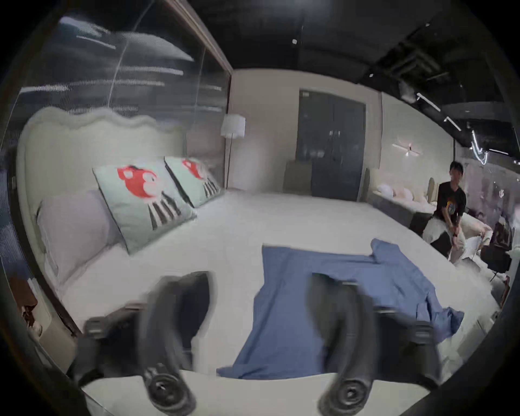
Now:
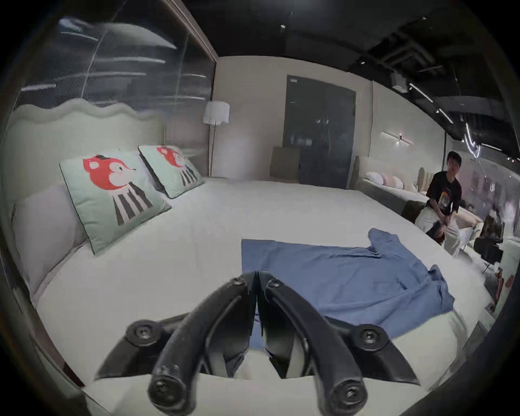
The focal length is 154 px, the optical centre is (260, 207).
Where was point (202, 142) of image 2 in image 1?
[218, 154]
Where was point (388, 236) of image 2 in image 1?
[389, 247]
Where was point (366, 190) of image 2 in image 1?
[376, 202]
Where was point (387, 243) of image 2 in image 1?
[388, 253]
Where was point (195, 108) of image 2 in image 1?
[213, 121]
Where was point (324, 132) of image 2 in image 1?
[336, 145]
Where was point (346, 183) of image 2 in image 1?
[357, 196]
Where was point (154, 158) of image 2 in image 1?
[179, 170]
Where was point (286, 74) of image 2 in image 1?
[299, 88]
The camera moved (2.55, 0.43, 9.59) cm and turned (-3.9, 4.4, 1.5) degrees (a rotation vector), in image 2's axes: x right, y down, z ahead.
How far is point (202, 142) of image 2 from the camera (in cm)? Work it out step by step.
Match in image 1: (218, 154)
Lens distortion: too large to triangulate
Estimated depth ≈ 230.3 cm
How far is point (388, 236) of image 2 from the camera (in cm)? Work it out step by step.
Match in image 1: (389, 247)
Lens distortion: too large to triangulate
Estimated depth ≈ 48.1 cm
